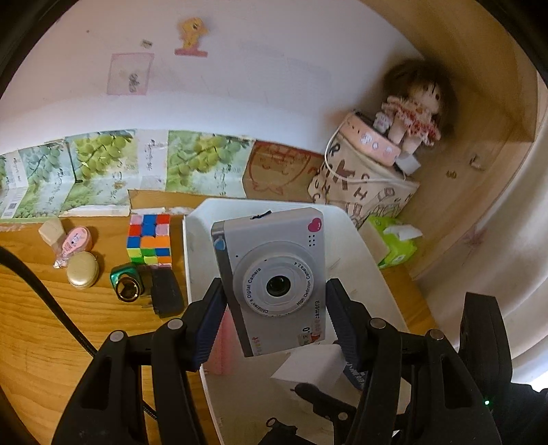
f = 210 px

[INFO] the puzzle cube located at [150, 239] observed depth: 9 inches.
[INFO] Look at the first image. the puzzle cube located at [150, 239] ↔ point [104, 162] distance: 9 inches.
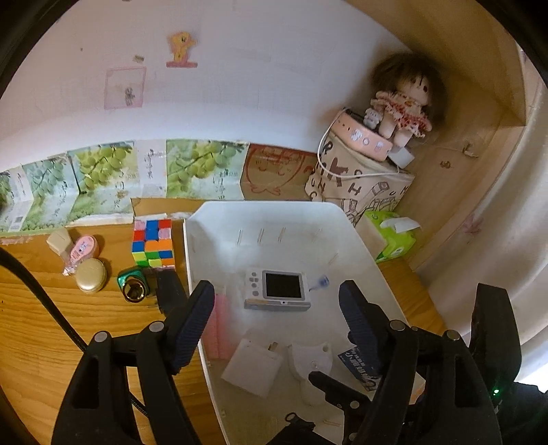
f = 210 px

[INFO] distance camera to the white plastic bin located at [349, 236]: 13 inches.
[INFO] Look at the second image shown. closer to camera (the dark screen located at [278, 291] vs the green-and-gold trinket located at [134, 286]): The green-and-gold trinket.
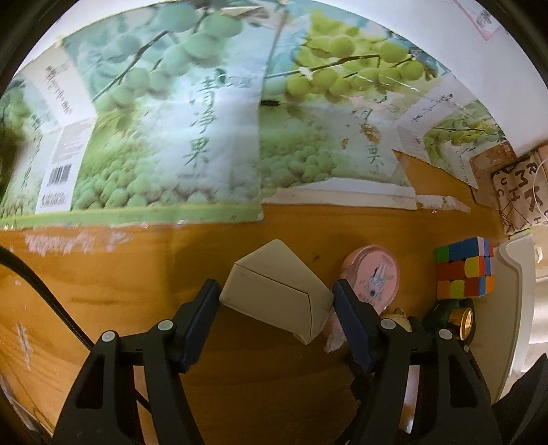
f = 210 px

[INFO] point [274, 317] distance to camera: 4 inches.
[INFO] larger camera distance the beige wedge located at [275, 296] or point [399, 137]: Point [399, 137].
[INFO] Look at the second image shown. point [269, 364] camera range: 8 inches.
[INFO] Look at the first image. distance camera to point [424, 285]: 16 inches.
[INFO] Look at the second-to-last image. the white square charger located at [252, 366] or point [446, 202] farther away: Point [446, 202].
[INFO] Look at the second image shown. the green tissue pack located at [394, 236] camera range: 15 inches.
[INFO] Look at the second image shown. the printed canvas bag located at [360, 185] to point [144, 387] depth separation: 12 inches.
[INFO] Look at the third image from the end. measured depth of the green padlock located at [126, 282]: 7 inches.
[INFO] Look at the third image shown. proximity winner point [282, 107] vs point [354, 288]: Point [354, 288].
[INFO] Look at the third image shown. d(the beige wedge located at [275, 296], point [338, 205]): 3 inches.
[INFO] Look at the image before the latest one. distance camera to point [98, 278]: 8 inches.
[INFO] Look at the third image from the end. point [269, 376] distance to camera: 8 inches.
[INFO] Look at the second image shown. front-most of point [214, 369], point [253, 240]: Point [214, 369].
